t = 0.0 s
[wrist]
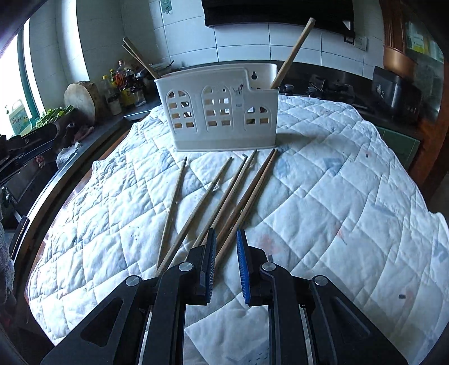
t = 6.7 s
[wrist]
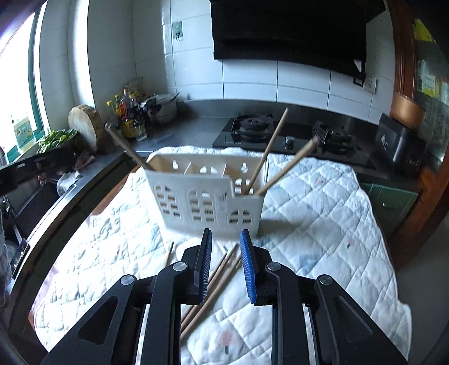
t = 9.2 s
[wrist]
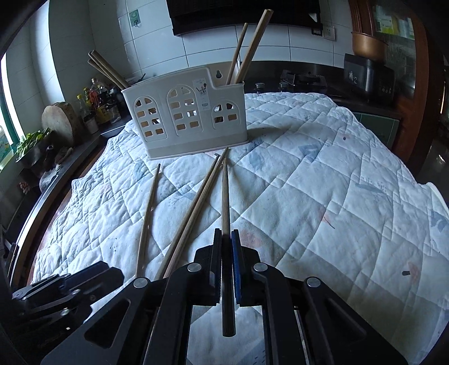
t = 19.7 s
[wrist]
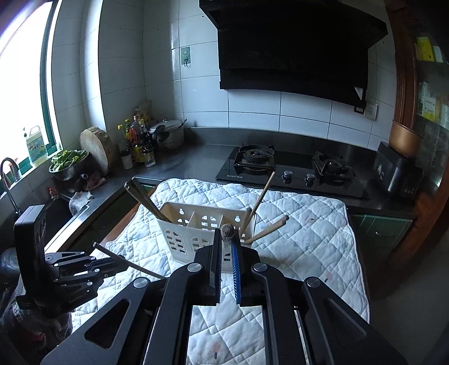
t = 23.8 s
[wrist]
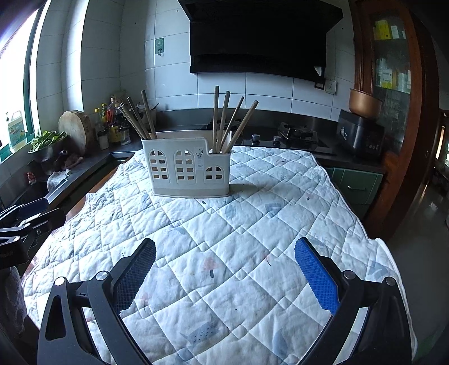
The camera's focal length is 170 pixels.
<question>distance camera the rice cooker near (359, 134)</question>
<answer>67.7 cm</answer>
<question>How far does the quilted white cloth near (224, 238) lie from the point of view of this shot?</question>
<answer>30.0 cm</answer>
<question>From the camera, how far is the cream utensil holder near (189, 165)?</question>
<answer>35.9 cm</answer>
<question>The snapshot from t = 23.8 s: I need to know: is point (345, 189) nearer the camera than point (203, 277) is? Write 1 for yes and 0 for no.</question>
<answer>0</answer>
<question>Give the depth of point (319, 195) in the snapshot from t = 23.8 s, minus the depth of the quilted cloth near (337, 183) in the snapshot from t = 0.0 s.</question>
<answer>18.8 cm</answer>
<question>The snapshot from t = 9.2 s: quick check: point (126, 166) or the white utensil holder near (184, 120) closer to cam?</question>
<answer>The white utensil holder near (184, 120)</answer>
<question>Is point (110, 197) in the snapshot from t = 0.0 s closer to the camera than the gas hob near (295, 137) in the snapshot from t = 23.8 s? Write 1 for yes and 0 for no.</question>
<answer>1</answer>
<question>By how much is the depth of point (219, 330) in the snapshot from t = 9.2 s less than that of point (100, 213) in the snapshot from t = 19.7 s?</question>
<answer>52.4 cm</answer>
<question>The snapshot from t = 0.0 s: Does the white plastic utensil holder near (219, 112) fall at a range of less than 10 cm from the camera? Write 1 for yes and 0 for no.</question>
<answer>0</answer>
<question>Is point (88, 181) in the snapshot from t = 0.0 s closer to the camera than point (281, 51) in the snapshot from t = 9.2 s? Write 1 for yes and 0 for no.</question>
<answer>1</answer>
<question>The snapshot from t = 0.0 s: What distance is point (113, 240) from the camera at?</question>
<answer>19.4 cm</answer>
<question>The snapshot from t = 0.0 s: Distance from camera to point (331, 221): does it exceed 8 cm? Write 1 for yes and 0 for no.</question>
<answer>1</answer>
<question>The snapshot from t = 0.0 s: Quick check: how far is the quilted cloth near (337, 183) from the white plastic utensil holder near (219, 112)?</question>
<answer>21.1 cm</answer>
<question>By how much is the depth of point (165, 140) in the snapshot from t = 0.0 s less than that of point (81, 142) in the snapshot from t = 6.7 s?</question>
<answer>33.3 cm</answer>
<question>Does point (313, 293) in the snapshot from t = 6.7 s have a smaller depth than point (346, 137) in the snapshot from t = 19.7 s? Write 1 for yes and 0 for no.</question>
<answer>1</answer>
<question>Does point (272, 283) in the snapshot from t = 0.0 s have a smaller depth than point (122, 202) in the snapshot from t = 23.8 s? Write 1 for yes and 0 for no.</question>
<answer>1</answer>
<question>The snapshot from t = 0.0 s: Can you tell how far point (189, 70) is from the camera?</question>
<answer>24.8 cm</answer>
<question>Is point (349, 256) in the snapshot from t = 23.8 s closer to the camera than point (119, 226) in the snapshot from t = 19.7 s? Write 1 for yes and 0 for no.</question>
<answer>1</answer>
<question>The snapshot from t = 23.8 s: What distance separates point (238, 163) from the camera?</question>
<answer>56.2 cm</answer>
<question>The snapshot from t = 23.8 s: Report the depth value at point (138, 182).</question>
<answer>46.7 cm</answer>
